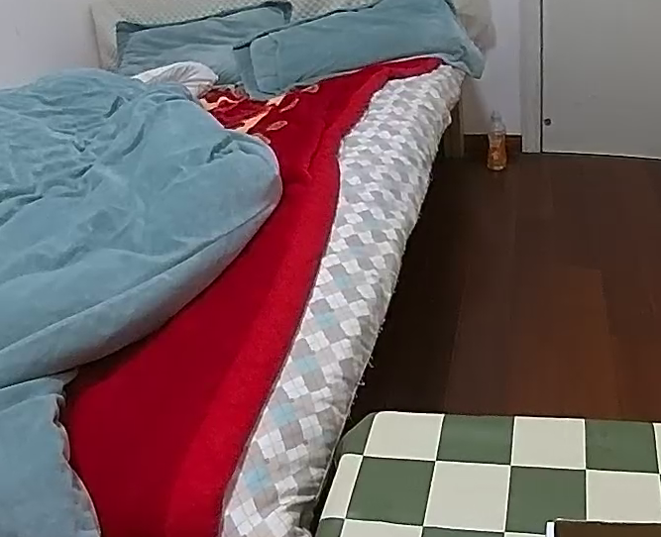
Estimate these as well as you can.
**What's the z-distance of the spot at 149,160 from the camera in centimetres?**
around 96.0 cm

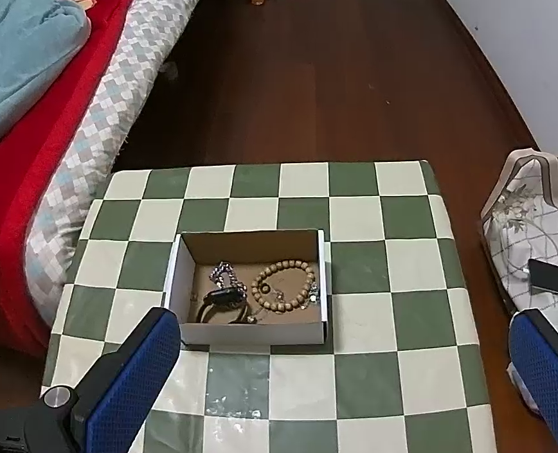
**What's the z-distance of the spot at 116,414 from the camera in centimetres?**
around 8.0 cm

